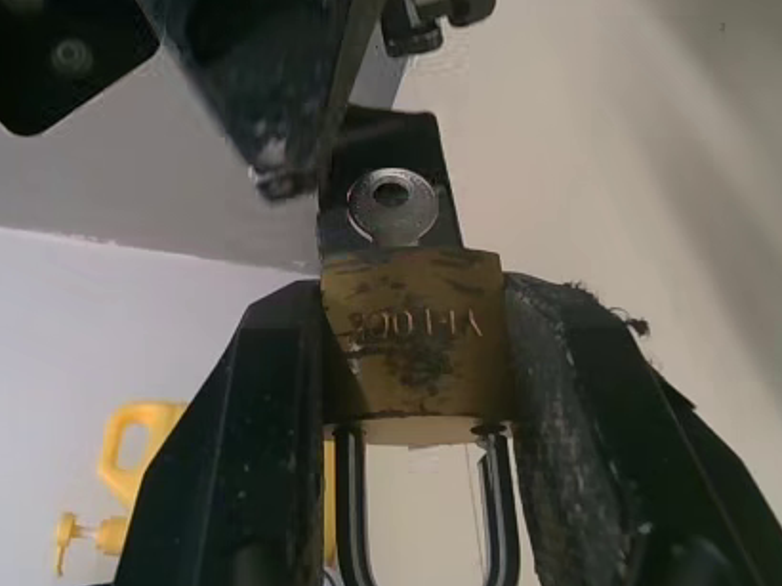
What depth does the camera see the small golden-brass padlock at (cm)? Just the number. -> 9.1
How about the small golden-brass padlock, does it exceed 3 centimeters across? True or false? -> false
